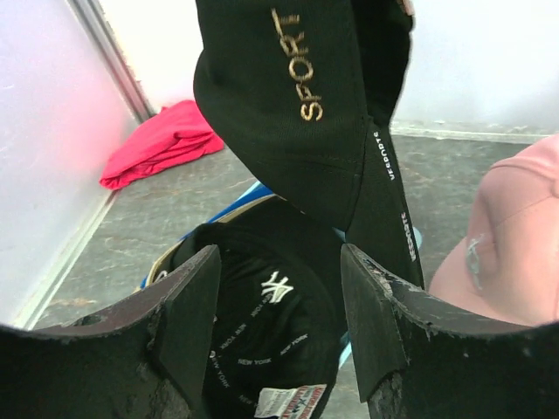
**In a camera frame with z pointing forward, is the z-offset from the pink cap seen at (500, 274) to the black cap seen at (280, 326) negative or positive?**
Positive.

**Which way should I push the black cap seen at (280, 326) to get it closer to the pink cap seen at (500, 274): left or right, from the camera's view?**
Right.

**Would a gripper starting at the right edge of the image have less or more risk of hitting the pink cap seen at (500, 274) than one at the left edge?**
More.

